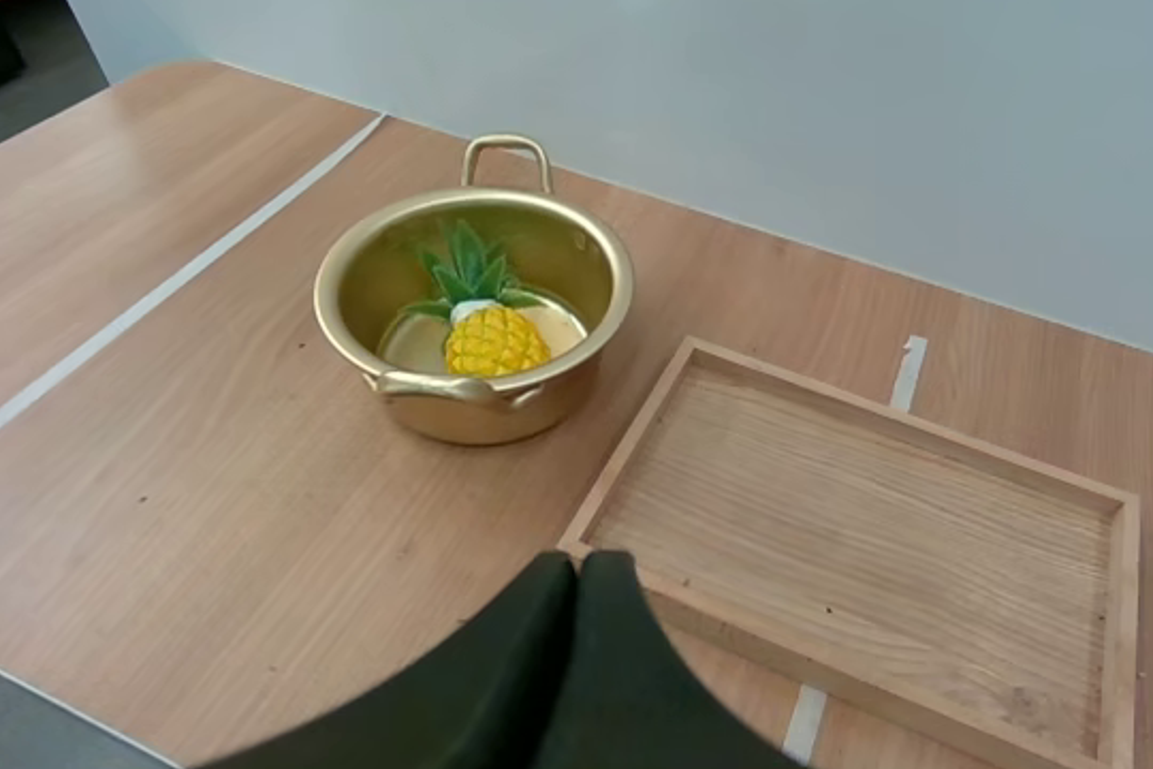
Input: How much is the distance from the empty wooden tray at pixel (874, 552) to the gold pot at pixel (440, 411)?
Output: roughly 22.8 centimetres
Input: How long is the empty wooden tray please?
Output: 26.0 centimetres end to end.
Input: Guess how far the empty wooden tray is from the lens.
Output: 41.3 centimetres.
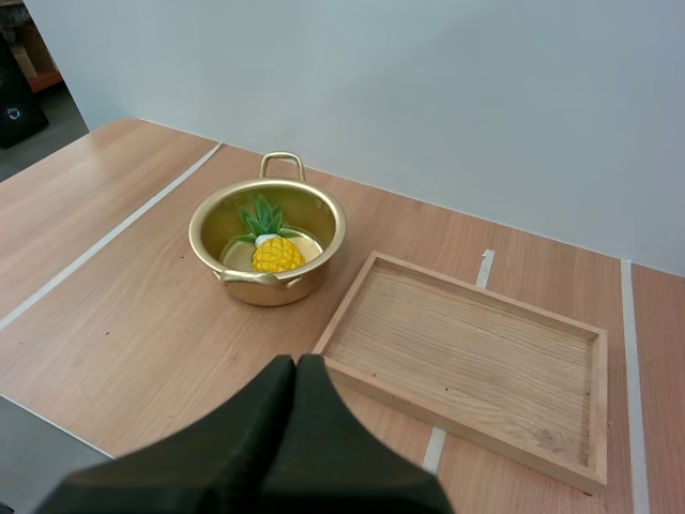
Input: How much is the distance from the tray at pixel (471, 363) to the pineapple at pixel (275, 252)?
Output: roughly 22.6 centimetres
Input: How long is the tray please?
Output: 26.0 centimetres end to end.
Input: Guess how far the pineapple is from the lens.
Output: 43.2 centimetres.
